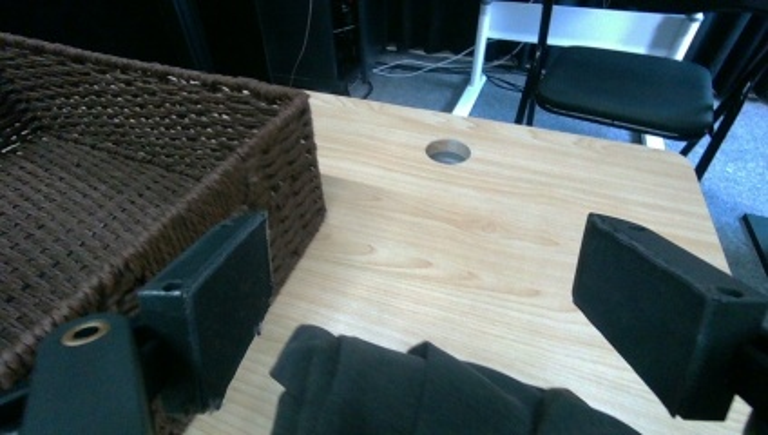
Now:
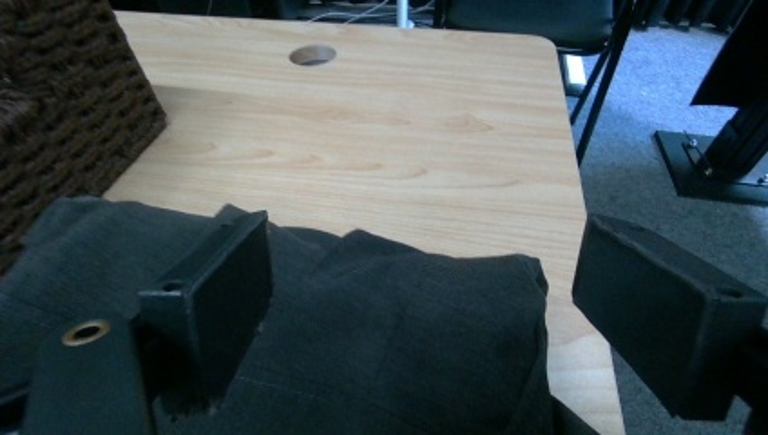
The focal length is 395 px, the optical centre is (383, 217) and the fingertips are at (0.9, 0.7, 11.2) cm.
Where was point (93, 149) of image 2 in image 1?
[281, 252]
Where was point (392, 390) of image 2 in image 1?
out of view
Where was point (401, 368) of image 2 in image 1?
out of view
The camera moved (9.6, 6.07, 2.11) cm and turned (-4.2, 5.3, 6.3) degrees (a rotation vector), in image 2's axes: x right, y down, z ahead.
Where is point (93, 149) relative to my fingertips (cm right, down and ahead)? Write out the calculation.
Same point in image 1: (281, 252)
Lens distortion: small
With the camera's turn undone = (281, 252) rotated by (4.2, -5.3, -6.3) degrees = (245, 237)
Disparity in x = 245 − 93 = 152 px
Pixels from centre = 245 − 383 = -138 px
Depth = (focal length × move right − pixels from centre × move ahead) / disparity = (395 × 9.6 − (-138) × 2.11) / 152 = (3792 − (-291.18)) / 152 = 4083.18 / 152 = 26.9 cm
Right of the camera ≈ -20.0 cm
Down from the camera ≈ -4.6 cm
Offset = (right, down, depth) − fingertips = (-20.0, -4.6, 26.9) − (0.9, 0.7, 11.2) = (-20.9, -5.3, 15.7) cm
Would closing now pinch that exact spot? no
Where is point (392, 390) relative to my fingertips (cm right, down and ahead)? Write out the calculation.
Same point in image 1: out of view, so can't triangulate
Estimated depth ≈ 13.6 cm
Right of the camera = (x − centre x) × depth / focal length = (392 − 383) × 13.6 / 395 = 0.3 cm
Down from the camera = (y − centre y) × depth / focal length = (390 − 217) × 13.6 / 395 = 6.0 cm
Offset = (right, down, depth) − fingertips = (0.3, 6.0, 13.6) − (0.9, 0.7, 11.2) = (-0.6, 5.3, 2.4) cm
Would closing now pinch that exact spot? no
